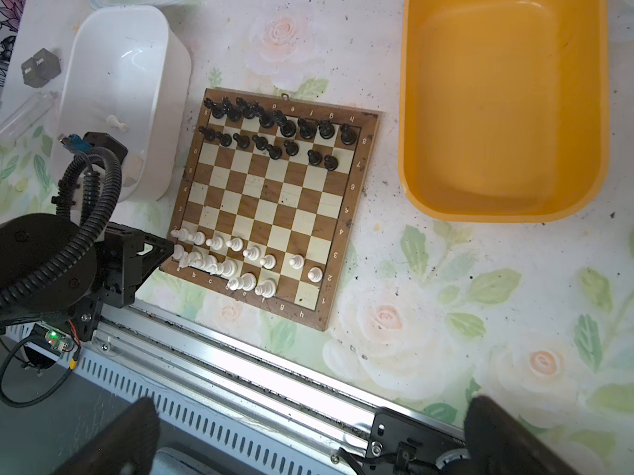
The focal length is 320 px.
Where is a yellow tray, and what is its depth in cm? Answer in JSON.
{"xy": [406, 82], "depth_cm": 30.8}
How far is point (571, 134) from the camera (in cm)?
29.7
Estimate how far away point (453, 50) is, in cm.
35.4
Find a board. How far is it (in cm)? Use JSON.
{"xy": [275, 209], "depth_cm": 38.6}
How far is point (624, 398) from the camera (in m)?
0.288
